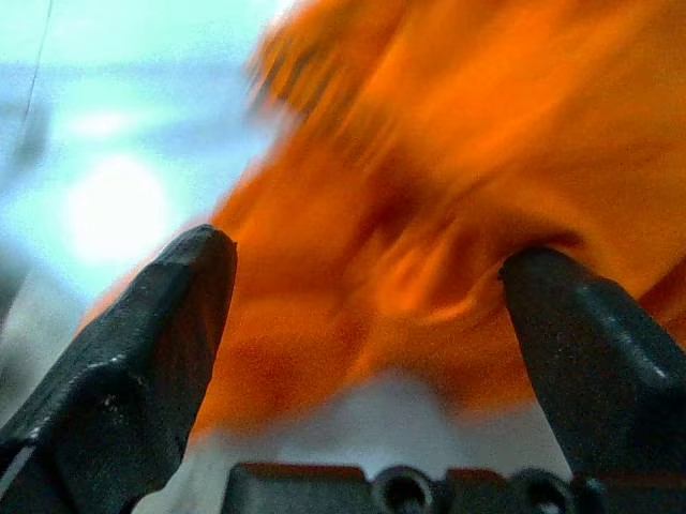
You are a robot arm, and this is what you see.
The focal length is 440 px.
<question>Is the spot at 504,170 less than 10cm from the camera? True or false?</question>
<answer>True.</answer>
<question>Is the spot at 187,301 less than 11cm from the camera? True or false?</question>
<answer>True.</answer>
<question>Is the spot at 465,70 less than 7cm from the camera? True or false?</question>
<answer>False.</answer>
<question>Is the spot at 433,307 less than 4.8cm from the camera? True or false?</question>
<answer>False.</answer>
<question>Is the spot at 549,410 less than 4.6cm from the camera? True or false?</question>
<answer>False.</answer>
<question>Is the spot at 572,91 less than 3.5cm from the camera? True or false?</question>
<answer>False.</answer>
